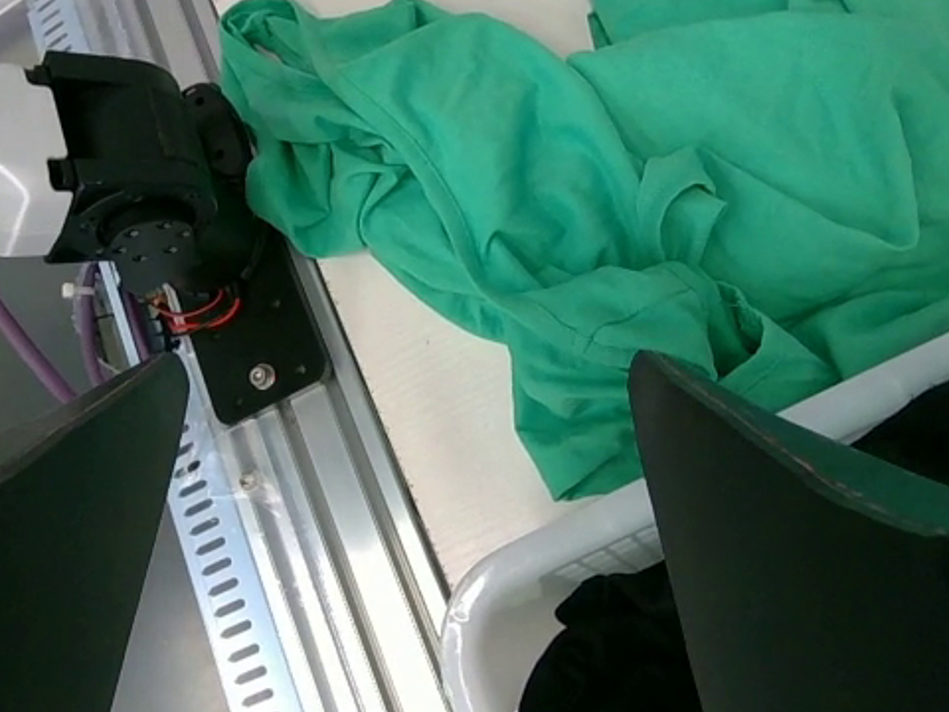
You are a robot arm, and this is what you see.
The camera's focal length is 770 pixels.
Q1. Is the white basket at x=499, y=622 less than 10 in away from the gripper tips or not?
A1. Yes.

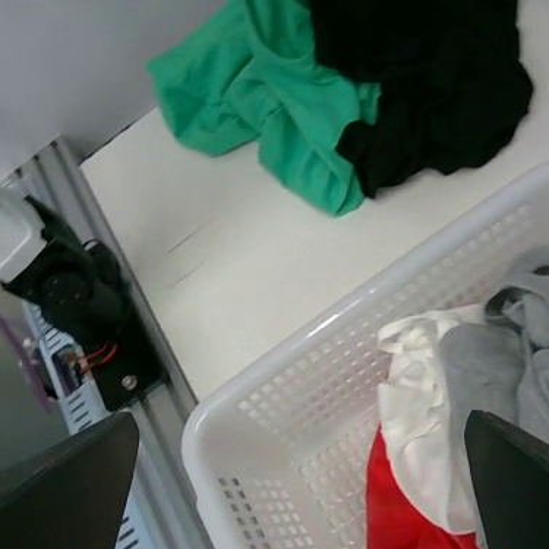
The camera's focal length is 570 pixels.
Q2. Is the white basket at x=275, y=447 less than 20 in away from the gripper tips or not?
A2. Yes.

